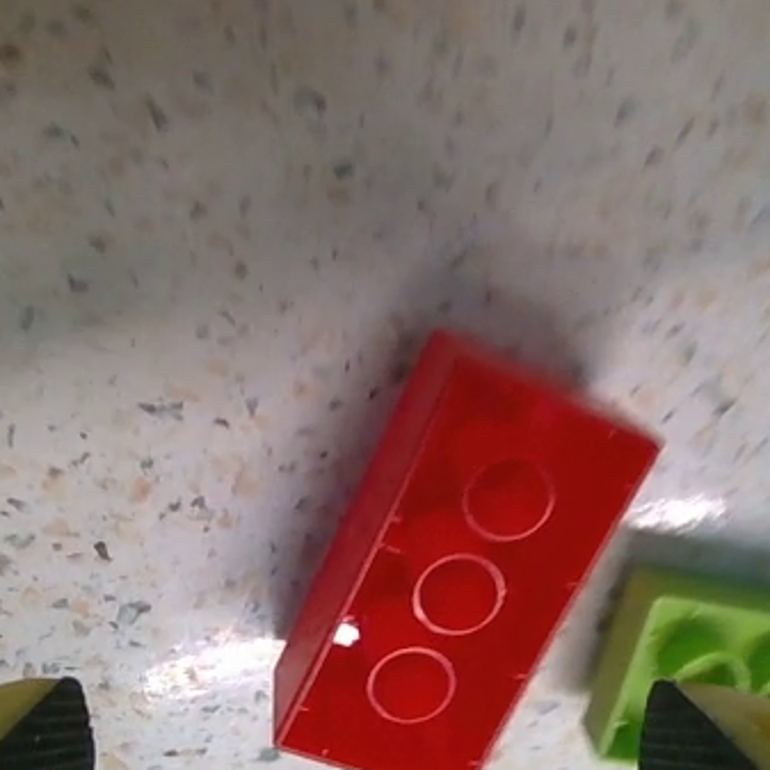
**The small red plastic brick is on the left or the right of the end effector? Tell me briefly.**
Going by the photo, right.

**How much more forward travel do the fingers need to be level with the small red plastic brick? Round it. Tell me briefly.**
Looks like 3 cm.

